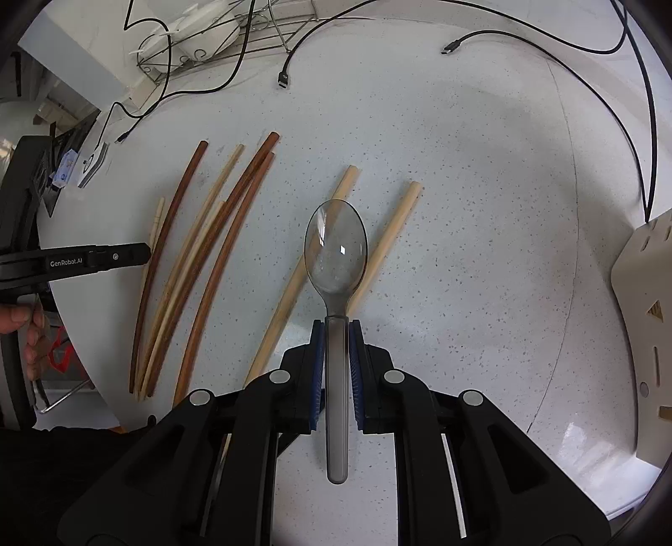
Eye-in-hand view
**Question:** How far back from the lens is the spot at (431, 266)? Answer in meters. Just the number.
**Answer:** 0.138

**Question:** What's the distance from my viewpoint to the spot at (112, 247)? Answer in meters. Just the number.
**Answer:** 0.151

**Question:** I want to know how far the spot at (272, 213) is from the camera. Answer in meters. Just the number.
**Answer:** 0.171

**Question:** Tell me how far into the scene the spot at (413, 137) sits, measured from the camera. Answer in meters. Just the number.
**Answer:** 0.158

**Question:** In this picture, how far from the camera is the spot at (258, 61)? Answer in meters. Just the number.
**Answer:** 0.231

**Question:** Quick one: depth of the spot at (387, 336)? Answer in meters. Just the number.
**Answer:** 0.136

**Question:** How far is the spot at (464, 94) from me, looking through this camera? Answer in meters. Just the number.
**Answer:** 0.157

